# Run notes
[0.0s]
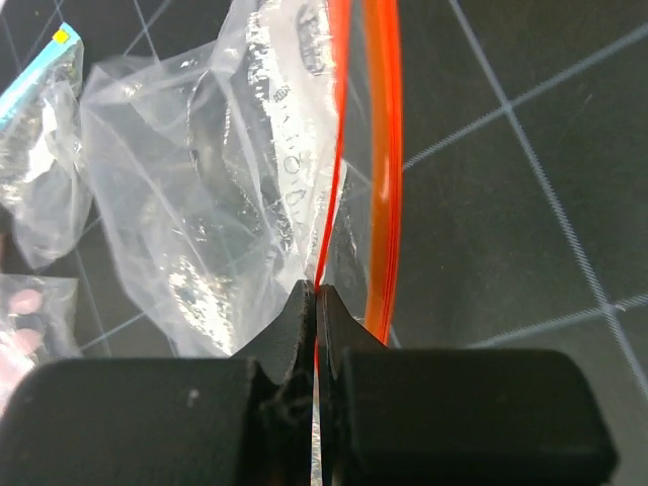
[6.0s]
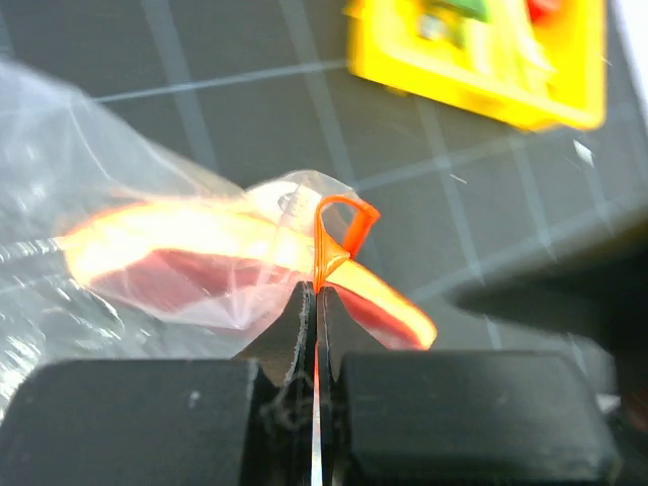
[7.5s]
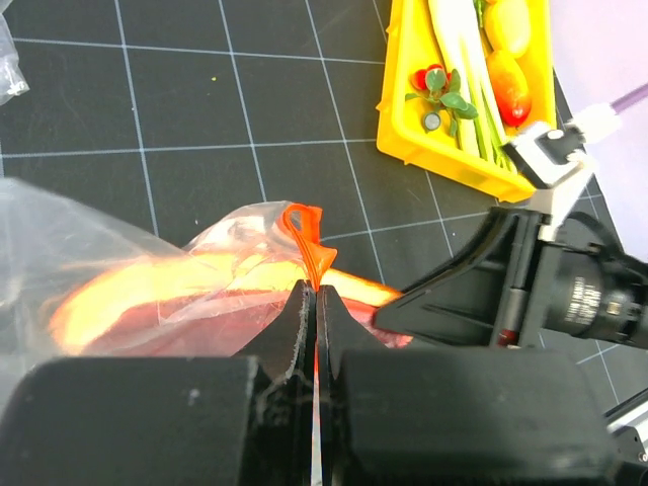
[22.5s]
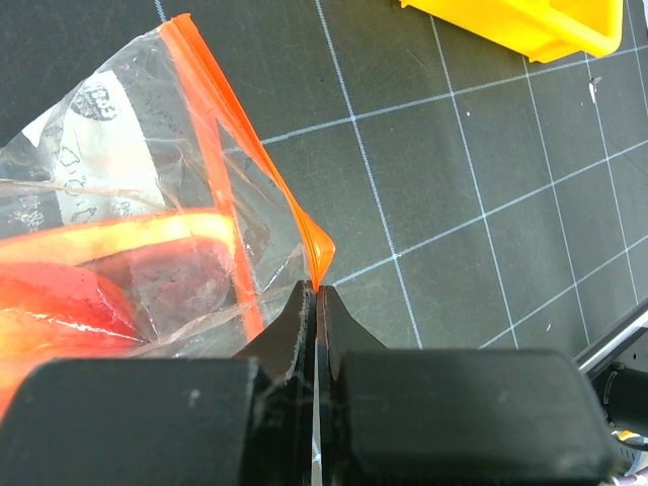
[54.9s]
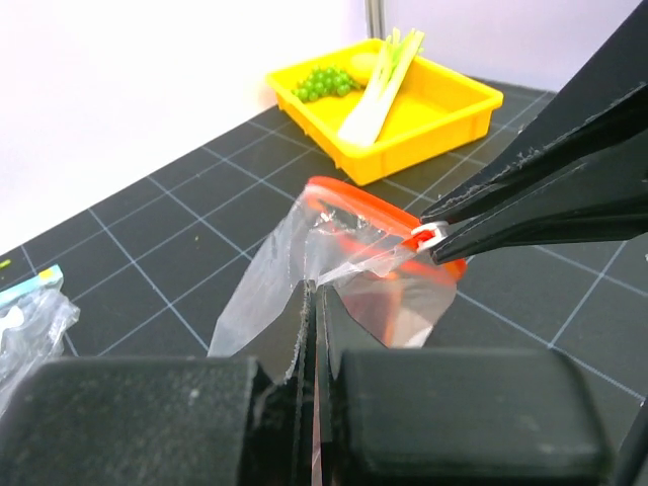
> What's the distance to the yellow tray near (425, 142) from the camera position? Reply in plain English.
534 millimeters from the camera.
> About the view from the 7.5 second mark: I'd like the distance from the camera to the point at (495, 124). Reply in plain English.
Roughly 515 millimeters from the viewpoint.
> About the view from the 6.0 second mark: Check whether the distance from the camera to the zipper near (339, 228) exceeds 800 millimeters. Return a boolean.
false
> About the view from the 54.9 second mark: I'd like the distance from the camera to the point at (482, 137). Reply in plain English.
587 millimeters or so.
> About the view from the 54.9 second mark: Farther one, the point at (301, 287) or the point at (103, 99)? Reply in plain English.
That's the point at (103, 99).
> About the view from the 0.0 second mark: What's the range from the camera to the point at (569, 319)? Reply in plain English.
About 193 millimeters from the camera.
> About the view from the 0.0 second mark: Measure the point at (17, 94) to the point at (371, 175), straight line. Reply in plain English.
About 394 millimeters.
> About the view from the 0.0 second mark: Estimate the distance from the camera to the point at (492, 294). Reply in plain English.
Estimated at 211 millimeters.
